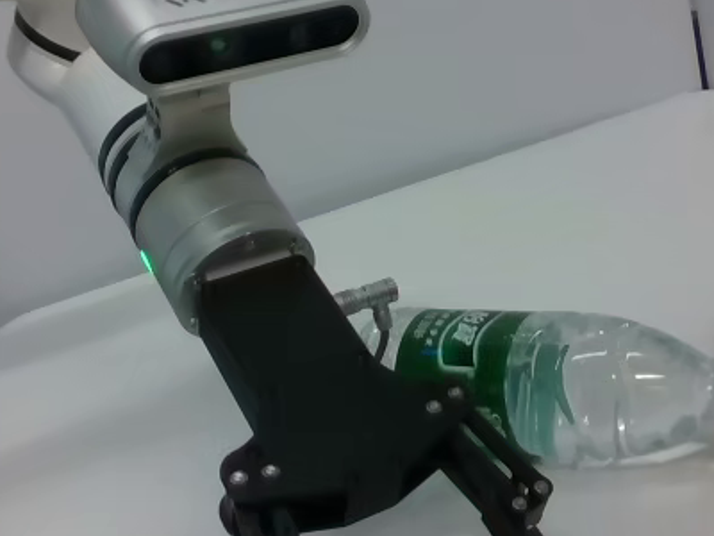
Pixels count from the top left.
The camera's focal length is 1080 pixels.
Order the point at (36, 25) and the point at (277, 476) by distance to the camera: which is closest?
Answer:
The point at (277, 476)
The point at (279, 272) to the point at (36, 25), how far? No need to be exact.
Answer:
17 centimeters
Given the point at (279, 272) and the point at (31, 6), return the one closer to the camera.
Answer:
The point at (279, 272)
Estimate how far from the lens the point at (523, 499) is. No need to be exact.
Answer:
34 centimeters
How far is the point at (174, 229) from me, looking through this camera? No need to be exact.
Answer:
38 centimeters
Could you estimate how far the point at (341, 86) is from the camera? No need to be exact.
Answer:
84 centimeters
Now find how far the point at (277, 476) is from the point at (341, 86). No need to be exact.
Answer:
56 centimeters
